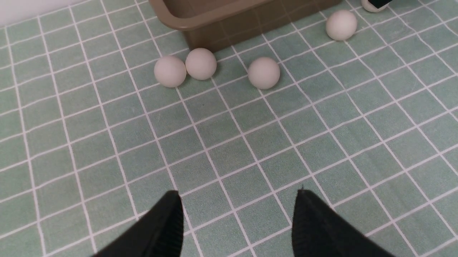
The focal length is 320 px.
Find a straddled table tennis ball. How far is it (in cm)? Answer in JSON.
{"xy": [342, 22], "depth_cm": 42.4}
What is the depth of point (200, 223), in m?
0.34
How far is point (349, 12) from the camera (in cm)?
43.1
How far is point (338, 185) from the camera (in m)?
0.35
